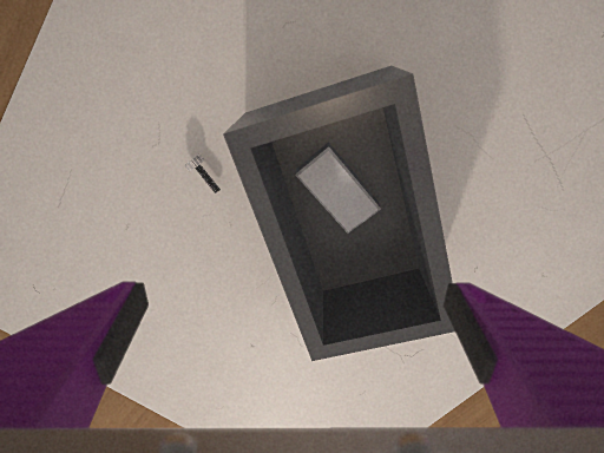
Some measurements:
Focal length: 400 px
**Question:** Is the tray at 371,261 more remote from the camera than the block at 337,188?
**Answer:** Yes.

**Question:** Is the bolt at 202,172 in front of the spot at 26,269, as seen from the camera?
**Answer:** Yes.

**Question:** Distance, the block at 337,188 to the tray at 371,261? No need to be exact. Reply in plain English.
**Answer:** Looks like 5 cm.

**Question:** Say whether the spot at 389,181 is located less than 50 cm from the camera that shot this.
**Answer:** Yes.

